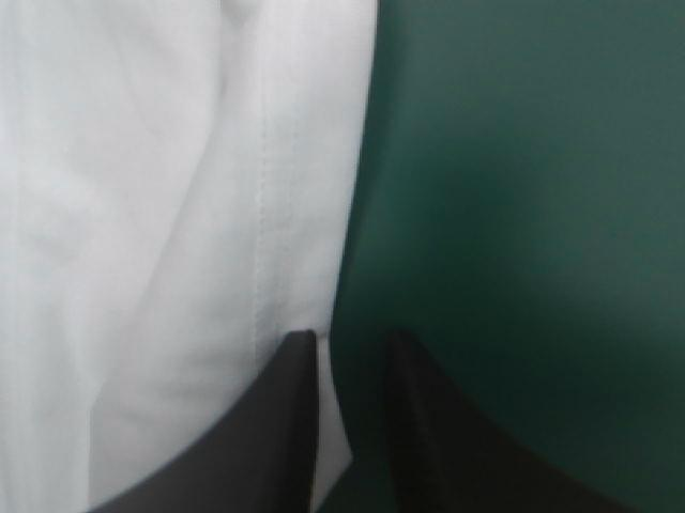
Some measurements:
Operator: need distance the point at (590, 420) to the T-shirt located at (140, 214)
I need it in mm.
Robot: About 113 mm.
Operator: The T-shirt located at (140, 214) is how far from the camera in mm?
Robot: About 129 mm.
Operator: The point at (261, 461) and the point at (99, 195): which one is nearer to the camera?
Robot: The point at (261, 461).
